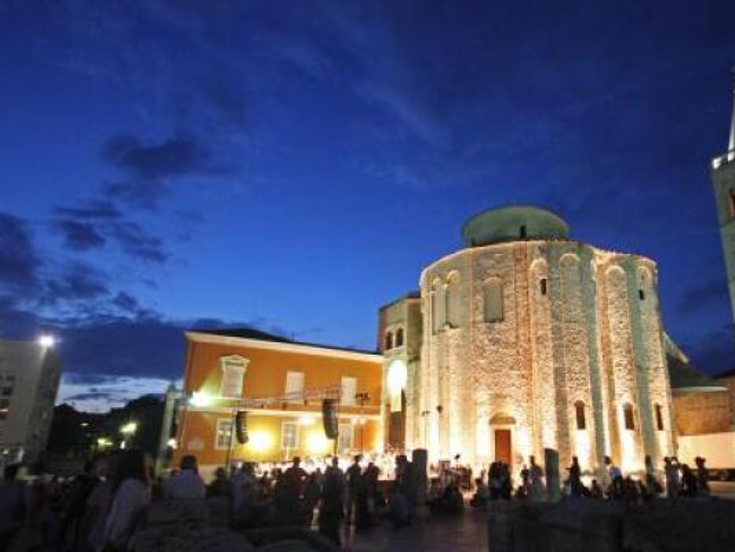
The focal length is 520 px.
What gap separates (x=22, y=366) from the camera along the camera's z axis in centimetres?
3745

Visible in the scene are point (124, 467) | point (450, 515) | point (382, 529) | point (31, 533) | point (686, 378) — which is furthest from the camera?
point (686, 378)

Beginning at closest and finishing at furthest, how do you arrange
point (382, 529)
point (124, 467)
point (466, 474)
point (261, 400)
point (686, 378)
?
point (124, 467) → point (382, 529) → point (466, 474) → point (261, 400) → point (686, 378)

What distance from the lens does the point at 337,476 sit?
1011 cm

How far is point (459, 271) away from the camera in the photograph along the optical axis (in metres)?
28.0

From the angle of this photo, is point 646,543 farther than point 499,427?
No

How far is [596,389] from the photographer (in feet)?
79.0

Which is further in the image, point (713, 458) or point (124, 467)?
point (713, 458)

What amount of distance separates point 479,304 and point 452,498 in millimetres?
12976

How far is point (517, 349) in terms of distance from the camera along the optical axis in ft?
82.0

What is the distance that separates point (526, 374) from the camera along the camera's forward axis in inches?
964

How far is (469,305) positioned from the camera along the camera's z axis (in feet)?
87.8

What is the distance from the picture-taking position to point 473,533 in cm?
1126

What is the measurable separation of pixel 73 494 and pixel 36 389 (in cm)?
3624

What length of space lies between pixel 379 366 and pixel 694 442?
19.2 metres

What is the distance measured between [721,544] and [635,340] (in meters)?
25.4

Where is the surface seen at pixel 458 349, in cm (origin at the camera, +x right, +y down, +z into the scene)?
(475, 384, 2669)

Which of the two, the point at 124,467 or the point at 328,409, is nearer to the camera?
the point at 124,467

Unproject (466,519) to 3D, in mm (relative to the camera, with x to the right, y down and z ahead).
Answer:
(2653, 6479, 13658)

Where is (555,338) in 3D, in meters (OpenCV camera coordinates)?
(9.02, 3.02, 24.43)

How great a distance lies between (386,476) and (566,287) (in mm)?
12711

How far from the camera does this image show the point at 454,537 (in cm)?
1080

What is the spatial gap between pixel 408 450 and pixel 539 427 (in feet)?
29.1
